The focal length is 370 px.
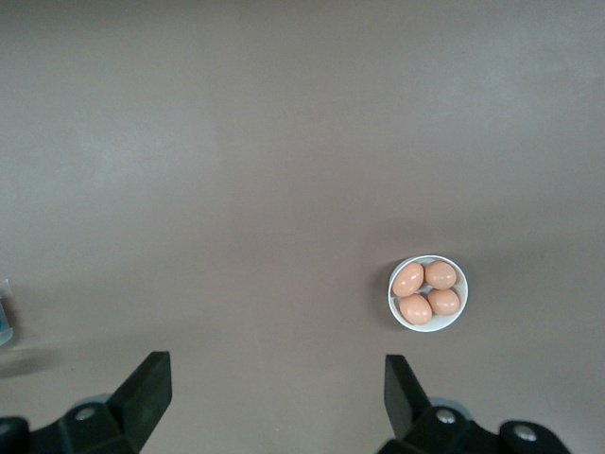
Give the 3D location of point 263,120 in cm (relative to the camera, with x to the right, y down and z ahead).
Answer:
(-6.2, -16.0, 54.3)

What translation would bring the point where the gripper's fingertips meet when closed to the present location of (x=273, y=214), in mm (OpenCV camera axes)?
(-37, -82, 402)

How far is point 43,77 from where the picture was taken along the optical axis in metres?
0.53

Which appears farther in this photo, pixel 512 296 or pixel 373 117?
pixel 512 296

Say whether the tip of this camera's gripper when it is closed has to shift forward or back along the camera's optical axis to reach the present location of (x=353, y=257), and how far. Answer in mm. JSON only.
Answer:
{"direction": "forward", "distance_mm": 414}

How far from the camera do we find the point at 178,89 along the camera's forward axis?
53.5 cm

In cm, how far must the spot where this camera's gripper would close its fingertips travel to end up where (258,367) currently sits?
48.0

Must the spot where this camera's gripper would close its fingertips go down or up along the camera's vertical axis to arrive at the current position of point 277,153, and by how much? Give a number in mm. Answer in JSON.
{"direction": "up", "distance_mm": 172}

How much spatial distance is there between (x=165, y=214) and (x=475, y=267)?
0.49m

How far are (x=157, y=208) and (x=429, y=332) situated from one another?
47.8 cm

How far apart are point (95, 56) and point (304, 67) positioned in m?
0.30

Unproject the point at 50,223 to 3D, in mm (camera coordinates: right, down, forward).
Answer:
(-397, -8, 566)

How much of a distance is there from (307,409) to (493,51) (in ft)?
2.08

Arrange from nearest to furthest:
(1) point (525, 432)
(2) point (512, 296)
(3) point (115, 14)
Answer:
(1) point (525, 432)
(3) point (115, 14)
(2) point (512, 296)

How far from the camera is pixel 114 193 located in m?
0.56

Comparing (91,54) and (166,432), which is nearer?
(91,54)

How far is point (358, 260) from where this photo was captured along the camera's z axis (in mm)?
579

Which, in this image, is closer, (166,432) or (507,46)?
(507,46)

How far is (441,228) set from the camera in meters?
0.57

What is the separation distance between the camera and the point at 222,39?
524mm

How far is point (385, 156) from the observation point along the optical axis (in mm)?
552

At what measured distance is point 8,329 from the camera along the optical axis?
0.58 meters

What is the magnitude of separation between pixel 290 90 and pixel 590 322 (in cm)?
61.0

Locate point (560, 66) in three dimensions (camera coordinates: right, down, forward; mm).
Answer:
(375, -238, 532)

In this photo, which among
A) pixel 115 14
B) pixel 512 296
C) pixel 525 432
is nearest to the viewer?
pixel 525 432

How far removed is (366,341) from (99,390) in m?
0.46

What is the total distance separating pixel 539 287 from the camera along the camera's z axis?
587 mm
